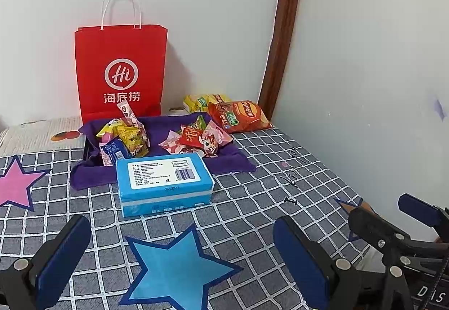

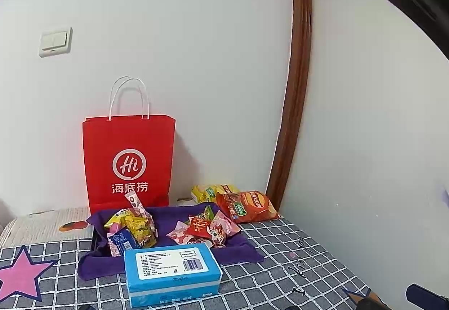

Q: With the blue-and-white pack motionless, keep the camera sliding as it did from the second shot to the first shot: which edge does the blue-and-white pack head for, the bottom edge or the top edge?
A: the top edge
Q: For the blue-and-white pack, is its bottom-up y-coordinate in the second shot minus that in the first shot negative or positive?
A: negative
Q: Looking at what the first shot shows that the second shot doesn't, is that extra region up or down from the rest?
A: down
